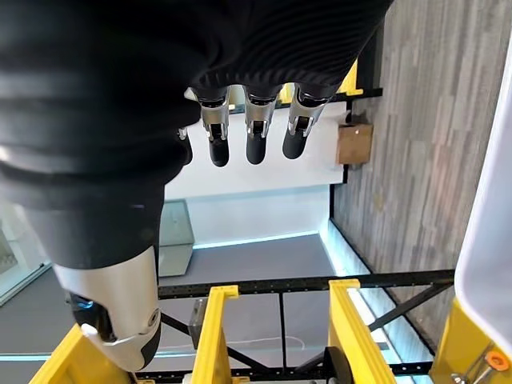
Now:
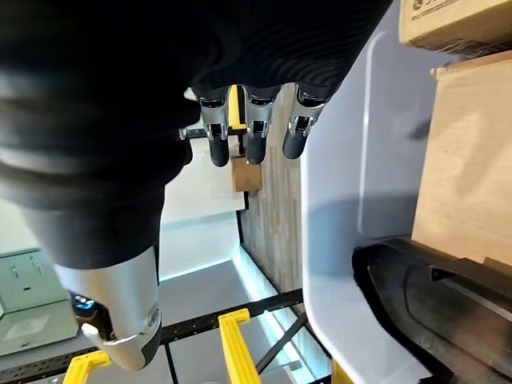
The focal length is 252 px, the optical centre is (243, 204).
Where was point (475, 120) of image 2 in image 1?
out of view
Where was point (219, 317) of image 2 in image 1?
[329, 281]
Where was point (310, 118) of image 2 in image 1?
on the gripper
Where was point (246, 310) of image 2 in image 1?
[356, 280]
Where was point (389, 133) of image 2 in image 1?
out of view
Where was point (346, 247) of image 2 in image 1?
out of view
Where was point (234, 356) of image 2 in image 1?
[348, 318]
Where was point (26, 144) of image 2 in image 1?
on the gripper
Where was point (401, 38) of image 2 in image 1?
out of view
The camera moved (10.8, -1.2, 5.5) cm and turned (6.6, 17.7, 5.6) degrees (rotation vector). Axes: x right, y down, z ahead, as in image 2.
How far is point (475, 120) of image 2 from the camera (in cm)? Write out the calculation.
In image 1: out of view, so can't triangulate
Depth by eye ≈ 20.0 cm
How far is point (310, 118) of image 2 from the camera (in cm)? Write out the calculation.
In image 1: it moves with the camera, so can't triangulate
Depth by eye ≈ 14.3 cm
